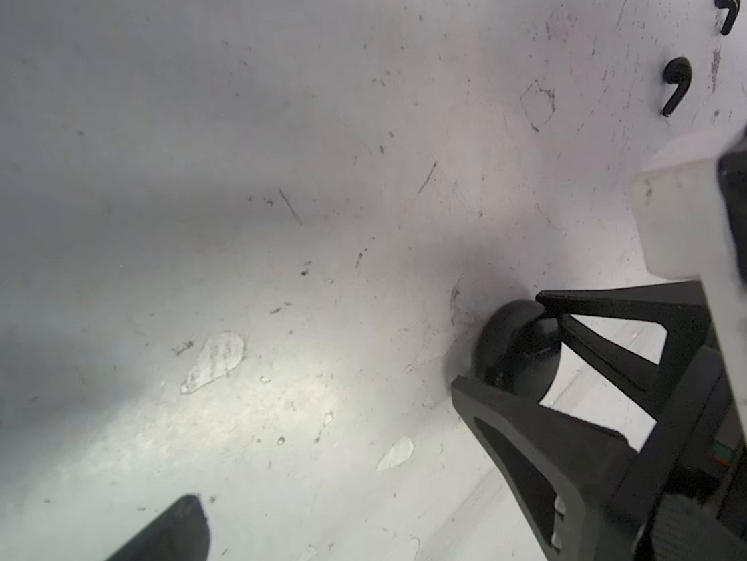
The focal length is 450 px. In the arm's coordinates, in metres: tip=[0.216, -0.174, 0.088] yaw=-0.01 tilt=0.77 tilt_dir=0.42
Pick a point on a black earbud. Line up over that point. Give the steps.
Black earbud: at (679, 67)
Spot straight below the gripper: (293, 400)
Error right in the picture ≈ 0.248 m
Error up in the picture ≈ 0.130 m
Picture right, in the arm's axes = (cos(yaw), sin(yaw)) = (cos(-0.01), sin(-0.01)) = (1.000, -0.010)
Picture up, in the arm's axes = (-sin(yaw), cos(yaw)) = (0.010, 1.000)
Move = error right · picture right + error up · picture up = 0.248 · (1.000, -0.010) + 0.130 · (0.010, 1.000) = (0.249, 0.128) m
Target = tip + move = (0.216, -0.174) + (0.249, 0.128) = (0.465, -0.046) m
Length of the move = √(0.249² + 0.128²) = 0.280 m
Lined up before moving (within 0.02 m)? 0.280 ≥ 0.02, so no
